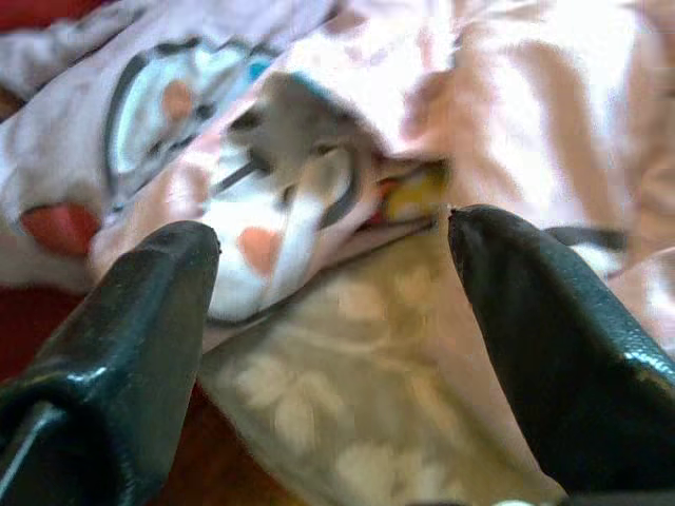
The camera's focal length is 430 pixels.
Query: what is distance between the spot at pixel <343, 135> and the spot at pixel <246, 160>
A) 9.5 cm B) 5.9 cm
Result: B) 5.9 cm
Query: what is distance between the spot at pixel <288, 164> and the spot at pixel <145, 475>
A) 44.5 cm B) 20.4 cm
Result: B) 20.4 cm
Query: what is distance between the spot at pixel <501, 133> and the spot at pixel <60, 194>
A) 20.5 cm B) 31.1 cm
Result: B) 31.1 cm
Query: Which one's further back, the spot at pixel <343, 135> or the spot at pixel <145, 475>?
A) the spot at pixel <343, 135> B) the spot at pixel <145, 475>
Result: A) the spot at pixel <343, 135>
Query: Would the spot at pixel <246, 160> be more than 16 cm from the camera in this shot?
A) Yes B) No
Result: A) Yes
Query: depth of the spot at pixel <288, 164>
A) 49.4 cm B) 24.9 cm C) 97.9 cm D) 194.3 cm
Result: B) 24.9 cm
